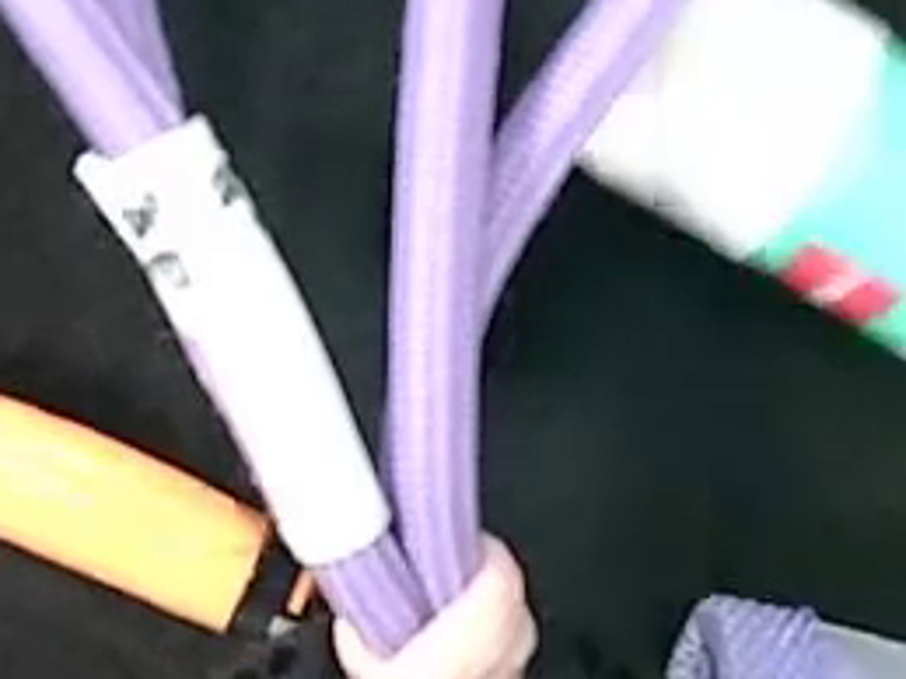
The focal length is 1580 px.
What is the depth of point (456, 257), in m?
0.114
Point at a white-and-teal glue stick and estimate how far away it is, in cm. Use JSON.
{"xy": [809, 145], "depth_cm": 12.7}
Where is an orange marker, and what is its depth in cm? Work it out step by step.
Pixel: (40, 484)
Edge pixels: (40, 553), (92, 431)
Apparent span = √((92 - 40)² + (553 - 431)²) = 133 px
Physical span ≈ 1.3 cm
Depth = focal length × physical span / apparent span = 1580 × 1.3 / 133 = 15.4 cm
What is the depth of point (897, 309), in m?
0.134
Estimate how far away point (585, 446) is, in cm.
15.6
